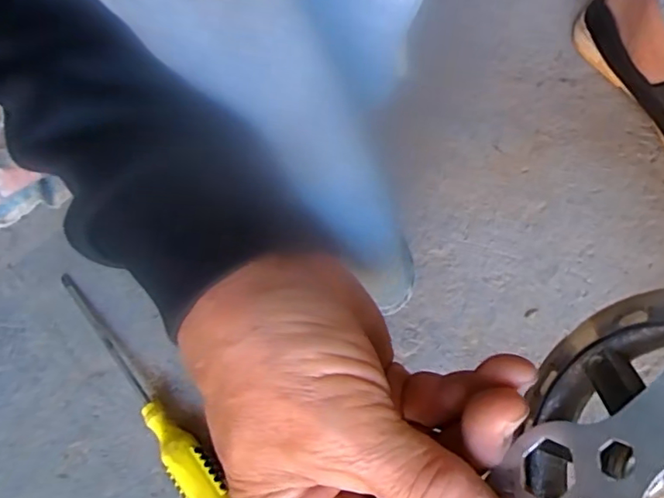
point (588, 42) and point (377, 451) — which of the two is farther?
point (588, 42)

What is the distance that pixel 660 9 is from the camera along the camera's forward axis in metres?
0.41

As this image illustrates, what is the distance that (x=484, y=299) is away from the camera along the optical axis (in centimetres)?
43.1

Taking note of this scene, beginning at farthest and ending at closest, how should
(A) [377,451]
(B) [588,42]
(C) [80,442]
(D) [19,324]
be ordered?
(B) [588,42] → (D) [19,324] → (C) [80,442] → (A) [377,451]

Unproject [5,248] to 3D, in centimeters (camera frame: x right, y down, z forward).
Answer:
(-28.2, 0.0, 48.2)

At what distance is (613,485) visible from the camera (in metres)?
0.13

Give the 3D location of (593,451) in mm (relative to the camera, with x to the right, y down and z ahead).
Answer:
(70, 54, 141)

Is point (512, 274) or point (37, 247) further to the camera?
point (37, 247)

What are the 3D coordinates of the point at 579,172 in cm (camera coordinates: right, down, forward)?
(21.8, -6.7, 46.8)

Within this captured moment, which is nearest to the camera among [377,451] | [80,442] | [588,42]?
[377,451]

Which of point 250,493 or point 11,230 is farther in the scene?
point 11,230

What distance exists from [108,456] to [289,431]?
1.052 ft

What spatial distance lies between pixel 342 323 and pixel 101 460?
0.33 m

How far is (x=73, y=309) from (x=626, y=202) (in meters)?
0.47

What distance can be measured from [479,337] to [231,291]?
0.30 metres

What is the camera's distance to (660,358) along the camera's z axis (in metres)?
0.40

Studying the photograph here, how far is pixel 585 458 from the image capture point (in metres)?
0.14

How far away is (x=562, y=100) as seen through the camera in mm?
505

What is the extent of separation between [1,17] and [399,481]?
19.8 cm

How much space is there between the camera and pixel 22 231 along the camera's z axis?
1.607 feet

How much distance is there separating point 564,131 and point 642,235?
0.12 m

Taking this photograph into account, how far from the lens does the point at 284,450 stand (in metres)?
0.15

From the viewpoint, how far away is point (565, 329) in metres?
0.41
